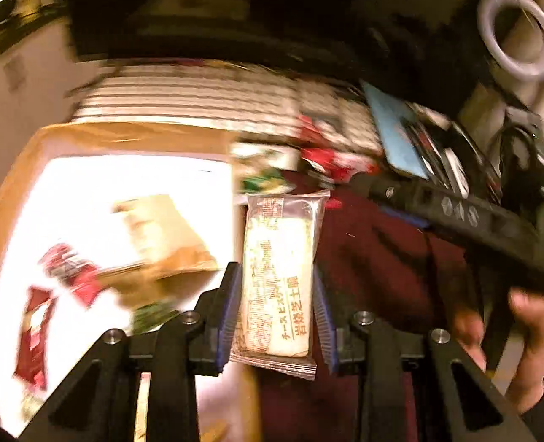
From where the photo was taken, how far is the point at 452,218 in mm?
116

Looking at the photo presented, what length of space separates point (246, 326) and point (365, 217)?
0.640 ft

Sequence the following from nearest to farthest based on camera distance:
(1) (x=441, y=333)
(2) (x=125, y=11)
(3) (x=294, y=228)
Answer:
1. (1) (x=441, y=333)
2. (3) (x=294, y=228)
3. (2) (x=125, y=11)

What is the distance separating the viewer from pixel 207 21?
258mm

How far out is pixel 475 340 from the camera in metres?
0.197

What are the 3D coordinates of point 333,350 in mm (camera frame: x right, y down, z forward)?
(18, 39, 69)

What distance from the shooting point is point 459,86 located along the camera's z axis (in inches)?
13.43

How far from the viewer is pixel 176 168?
0.241 m

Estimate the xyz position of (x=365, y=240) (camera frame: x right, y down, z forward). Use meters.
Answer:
(0.092, 0.020, 0.244)

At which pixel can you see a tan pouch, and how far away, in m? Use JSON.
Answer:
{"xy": [162, 238], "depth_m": 0.170}

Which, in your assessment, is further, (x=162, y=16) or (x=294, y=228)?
(x=162, y=16)

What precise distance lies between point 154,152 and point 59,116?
17.8 centimetres

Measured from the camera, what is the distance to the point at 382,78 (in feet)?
1.151

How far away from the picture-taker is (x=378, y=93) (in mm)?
347

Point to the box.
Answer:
(3,222)

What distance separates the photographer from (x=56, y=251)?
0.161 meters

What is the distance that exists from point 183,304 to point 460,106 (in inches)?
22.50

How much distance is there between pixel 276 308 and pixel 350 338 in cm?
4.1

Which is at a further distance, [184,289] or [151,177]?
[151,177]
